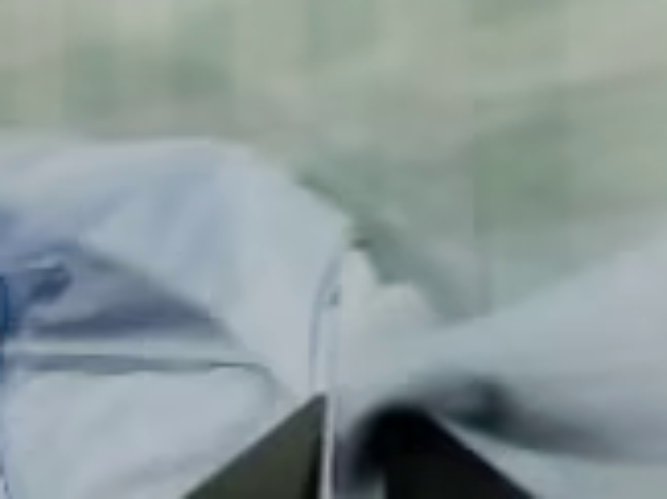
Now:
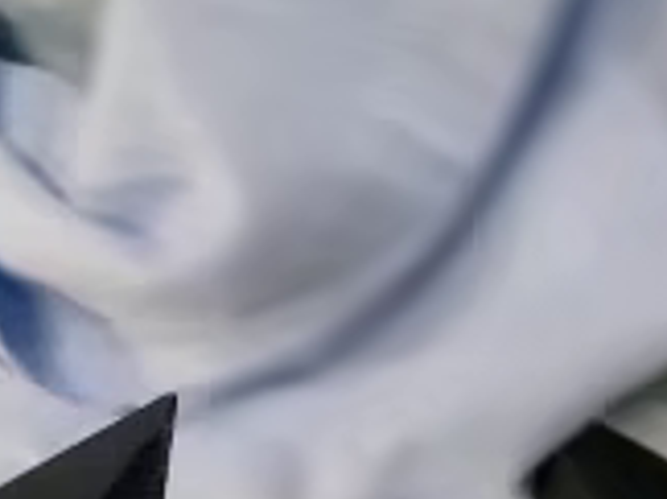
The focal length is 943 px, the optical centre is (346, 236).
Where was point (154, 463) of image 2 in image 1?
on the gripper
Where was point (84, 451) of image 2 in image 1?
on the gripper
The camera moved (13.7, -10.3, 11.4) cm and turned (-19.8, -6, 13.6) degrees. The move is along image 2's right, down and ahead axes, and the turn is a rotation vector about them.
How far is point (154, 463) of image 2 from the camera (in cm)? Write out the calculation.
Match in image 1: it moves with the camera, so can't triangulate
Depth by eye ≈ 17.6 cm
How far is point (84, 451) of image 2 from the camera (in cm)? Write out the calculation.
Match in image 1: it moves with the camera, so can't triangulate
Depth by eye ≈ 16.1 cm
